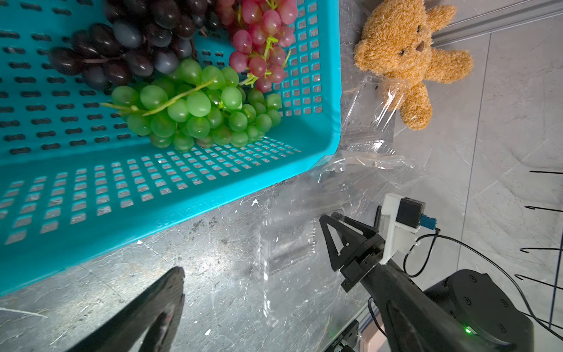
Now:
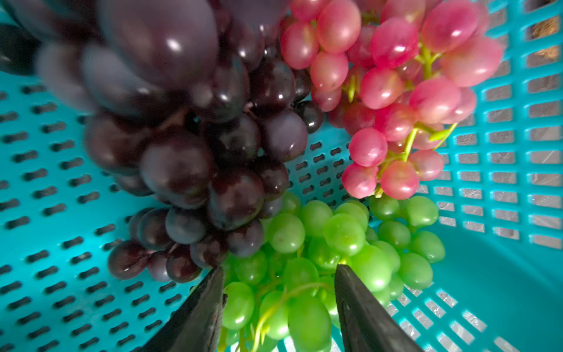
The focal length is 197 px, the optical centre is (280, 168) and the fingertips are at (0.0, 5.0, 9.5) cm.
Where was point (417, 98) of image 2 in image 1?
[266, 18]
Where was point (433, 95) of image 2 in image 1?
[272, 17]
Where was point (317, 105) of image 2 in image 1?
[219, 15]
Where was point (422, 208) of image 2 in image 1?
[273, 97]
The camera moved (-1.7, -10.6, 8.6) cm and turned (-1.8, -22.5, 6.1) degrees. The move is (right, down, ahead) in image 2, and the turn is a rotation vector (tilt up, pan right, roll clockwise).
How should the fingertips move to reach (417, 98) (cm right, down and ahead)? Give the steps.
In image 1: (266, 18)
Lens distortion: small, but non-square pixels can throw off triangulation
Depth by eye ≈ 8.3 cm
Right of the camera ≈ 5.8 cm
Down from the camera ≈ -2.8 cm
Offset = (right, down, depth) − fingertips = (5.8, -2.8, 8.3) − (0.0, 5.0, 9.5) = (5.8, -7.8, -1.2) cm
Would the fingertips close on that exact spot? no
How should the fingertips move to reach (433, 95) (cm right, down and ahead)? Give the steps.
In image 1: (272, 17)
Lens distortion: small
With the camera's turn undone = (272, 17) rotated by (1.8, 22.5, -6.1) degrees = (335, -3)
Disparity in x = 335 − 433 = -98 px
Pixels from centre = 335 − 280 = 55 px
Depth = (focal length × move right − pixels from centre × move ahead) / disparity = (197 × (-1.7) − 55 × 8.6) / (-98) = (-334.9 − 473) / (-98) = -807.9 / (-98) = 8.2 cm
Right of the camera ≈ 6.4 cm
Down from the camera ≈ -2.9 cm
Offset = (right, down, depth) − fingertips = (6.4, -2.9, 8.2) − (0.0, 5.0, 9.5) = (6.4, -7.9, -1.3) cm
Would the fingertips close on that exact spot? no
